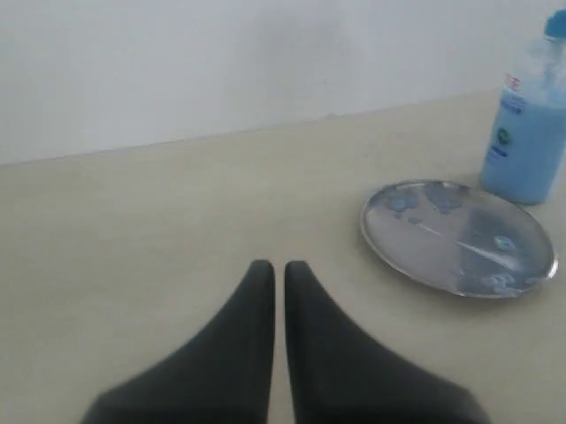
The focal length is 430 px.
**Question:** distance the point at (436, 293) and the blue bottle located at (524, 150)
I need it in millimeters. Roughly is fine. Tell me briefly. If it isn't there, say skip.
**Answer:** Around 220 mm, point to point.

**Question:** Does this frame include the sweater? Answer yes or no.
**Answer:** no

